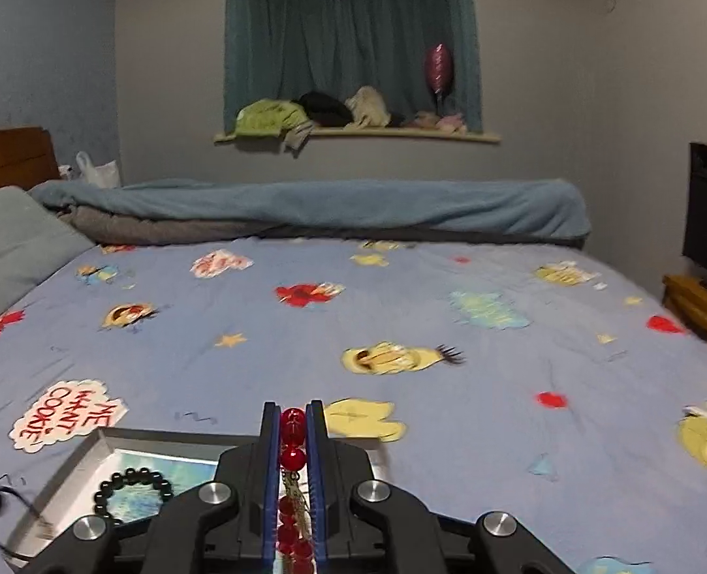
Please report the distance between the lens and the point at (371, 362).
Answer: 0.52 meters
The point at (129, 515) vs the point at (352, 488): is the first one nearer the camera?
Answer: no
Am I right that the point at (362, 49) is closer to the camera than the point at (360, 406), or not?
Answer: no
